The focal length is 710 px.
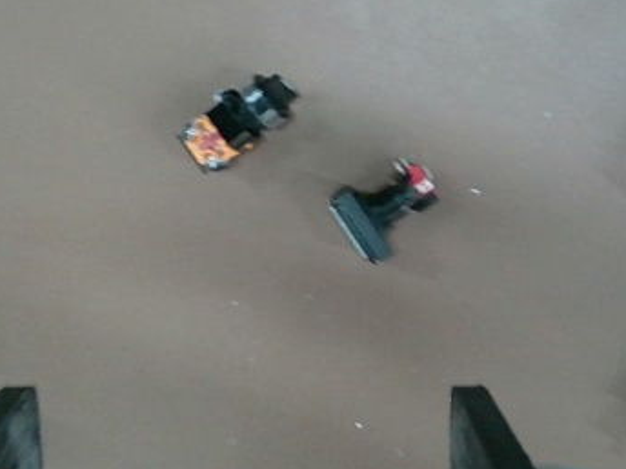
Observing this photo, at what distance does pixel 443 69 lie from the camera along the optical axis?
446 millimetres

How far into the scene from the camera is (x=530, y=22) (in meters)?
0.43

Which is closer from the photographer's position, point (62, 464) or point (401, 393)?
point (401, 393)

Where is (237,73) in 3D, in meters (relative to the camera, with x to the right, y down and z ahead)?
(-0.051, -0.109, 0.465)

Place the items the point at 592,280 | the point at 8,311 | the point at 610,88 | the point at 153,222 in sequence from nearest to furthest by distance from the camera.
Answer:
the point at 610,88 < the point at 592,280 < the point at 153,222 < the point at 8,311

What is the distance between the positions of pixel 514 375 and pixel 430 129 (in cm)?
17.4

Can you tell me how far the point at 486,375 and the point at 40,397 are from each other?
0.33 m

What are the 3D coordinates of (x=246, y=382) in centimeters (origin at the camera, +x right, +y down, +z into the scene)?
(-4.8, 10.5, 51.6)

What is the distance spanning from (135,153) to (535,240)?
0.28 meters

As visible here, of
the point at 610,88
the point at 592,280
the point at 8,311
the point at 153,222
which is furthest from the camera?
the point at 8,311

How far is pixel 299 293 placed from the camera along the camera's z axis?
49.5 cm

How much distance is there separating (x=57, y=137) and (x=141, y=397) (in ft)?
0.66

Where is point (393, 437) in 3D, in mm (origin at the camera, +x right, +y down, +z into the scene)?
(56, 140, 510)

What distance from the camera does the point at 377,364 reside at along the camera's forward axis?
1.636ft

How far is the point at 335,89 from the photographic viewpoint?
45.8cm

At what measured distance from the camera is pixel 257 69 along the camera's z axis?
0.46 m

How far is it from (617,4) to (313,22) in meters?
0.19

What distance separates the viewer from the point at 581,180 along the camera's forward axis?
17.74 inches

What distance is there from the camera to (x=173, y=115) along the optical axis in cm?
47.8

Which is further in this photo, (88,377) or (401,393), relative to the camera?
(88,377)

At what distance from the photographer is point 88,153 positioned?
0.49m

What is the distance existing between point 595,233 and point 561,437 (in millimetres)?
141

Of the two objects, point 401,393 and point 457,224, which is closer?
point 457,224
